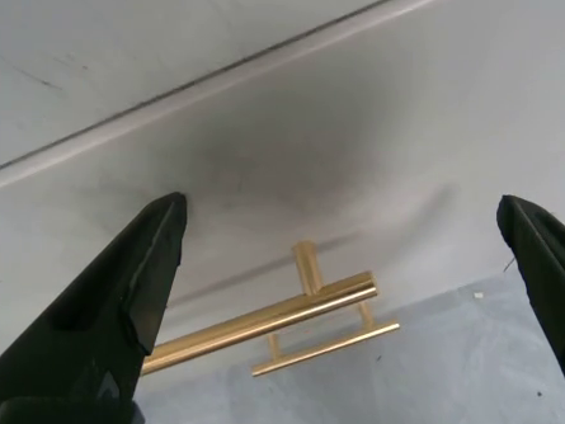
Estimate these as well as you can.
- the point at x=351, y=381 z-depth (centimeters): 56.8
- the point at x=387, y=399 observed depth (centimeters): 54.6
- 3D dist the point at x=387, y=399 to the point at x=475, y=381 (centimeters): 11.7
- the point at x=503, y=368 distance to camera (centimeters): 50.8
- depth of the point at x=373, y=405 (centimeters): 54.9
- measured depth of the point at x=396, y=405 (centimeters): 54.0
